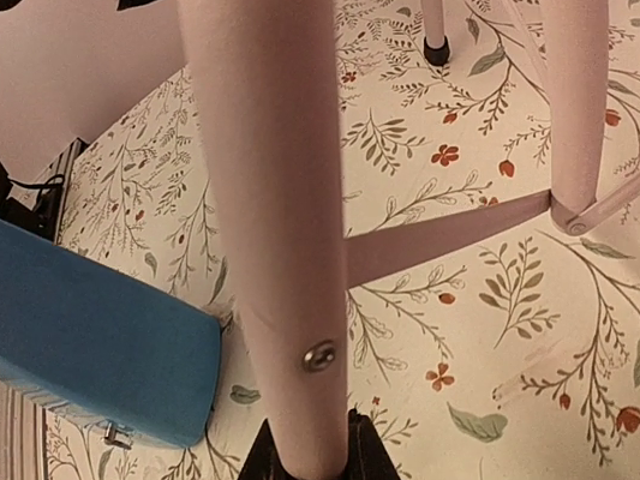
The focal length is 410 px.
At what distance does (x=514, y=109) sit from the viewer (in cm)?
22.7

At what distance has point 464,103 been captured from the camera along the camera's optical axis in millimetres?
248

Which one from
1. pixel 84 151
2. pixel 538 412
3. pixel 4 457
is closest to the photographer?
pixel 538 412

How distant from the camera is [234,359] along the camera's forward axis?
0.229 meters

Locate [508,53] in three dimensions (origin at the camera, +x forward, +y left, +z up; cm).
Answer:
(25.2, -13.6, 13.3)

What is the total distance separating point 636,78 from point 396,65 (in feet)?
0.595

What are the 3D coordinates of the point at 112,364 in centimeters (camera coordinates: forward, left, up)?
(17.3, 9.9, -6.0)

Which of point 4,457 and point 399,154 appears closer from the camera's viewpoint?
point 399,154

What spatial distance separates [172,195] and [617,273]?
336 millimetres

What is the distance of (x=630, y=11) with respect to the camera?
8.53 inches

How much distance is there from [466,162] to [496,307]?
3.55 inches

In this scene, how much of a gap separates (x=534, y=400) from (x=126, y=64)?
64.5 centimetres

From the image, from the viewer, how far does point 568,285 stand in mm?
165

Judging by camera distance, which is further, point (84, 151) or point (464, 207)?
point (84, 151)

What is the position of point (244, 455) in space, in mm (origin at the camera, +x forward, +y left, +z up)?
(194, 39, -114)

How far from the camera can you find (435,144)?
0.242 m

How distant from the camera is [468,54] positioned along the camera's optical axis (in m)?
0.270

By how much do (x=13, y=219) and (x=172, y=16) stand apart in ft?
1.183

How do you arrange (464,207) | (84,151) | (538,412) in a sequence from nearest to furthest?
(538,412), (464,207), (84,151)

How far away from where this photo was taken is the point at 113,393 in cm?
17.0

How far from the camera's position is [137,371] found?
0.183m

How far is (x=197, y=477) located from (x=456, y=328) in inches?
6.37

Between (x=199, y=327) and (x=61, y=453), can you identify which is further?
(x=61, y=453)
